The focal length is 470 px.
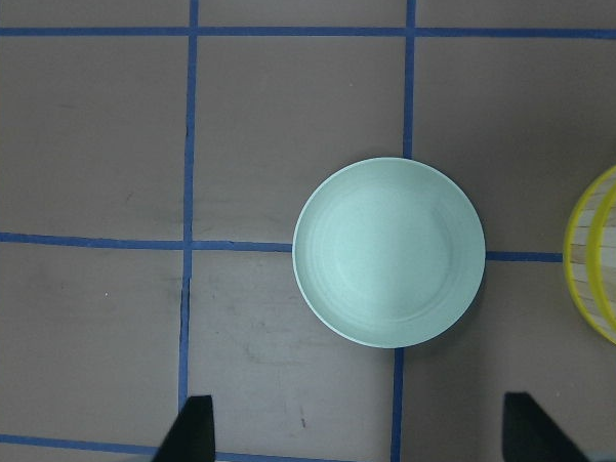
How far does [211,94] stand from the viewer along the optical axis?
537 mm

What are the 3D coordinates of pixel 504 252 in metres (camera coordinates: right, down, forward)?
(0.213, 0.023, 0.507)

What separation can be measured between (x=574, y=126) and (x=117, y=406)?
59.8cm

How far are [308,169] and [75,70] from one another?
29.4 centimetres

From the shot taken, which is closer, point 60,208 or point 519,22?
point 519,22

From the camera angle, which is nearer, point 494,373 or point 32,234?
point 494,373

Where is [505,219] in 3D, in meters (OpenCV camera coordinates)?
(0.214, -0.012, 0.506)

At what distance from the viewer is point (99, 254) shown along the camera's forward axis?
553mm

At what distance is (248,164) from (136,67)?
171 mm

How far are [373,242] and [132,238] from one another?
10.80 inches

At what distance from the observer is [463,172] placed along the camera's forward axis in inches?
20.09

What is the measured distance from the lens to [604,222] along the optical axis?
1.391ft

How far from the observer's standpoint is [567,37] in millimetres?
498

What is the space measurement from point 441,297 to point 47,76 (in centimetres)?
51.4

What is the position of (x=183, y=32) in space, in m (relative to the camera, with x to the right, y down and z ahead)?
(-0.140, -0.225, 0.540)

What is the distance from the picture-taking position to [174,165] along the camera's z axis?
54.3 cm

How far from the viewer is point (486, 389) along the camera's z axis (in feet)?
1.677

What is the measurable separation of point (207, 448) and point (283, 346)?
1.302 feet

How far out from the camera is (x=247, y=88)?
0.533 m

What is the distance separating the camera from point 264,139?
0.532 metres

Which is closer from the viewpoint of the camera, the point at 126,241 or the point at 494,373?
the point at 494,373
